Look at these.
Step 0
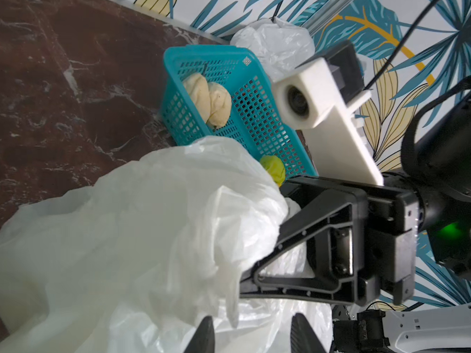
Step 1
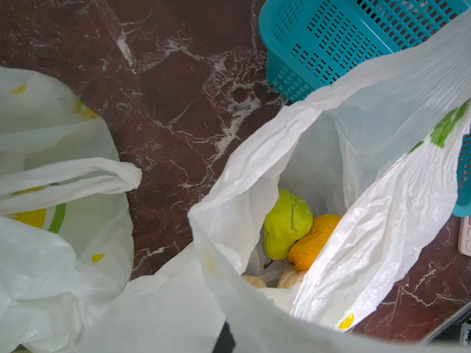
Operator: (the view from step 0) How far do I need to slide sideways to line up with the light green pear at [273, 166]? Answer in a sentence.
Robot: For the fingers to line up with the light green pear at [273, 166], the hand should shift 1.7 in right.
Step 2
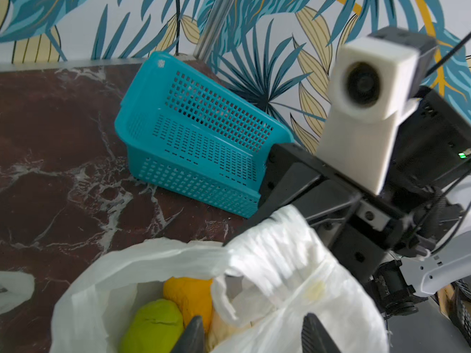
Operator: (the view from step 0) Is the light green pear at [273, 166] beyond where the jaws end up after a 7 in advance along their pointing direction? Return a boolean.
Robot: True
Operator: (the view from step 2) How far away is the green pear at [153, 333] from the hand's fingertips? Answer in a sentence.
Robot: Distance from the claw tips to the green pear at [153, 333] is estimated at 7.9 in.
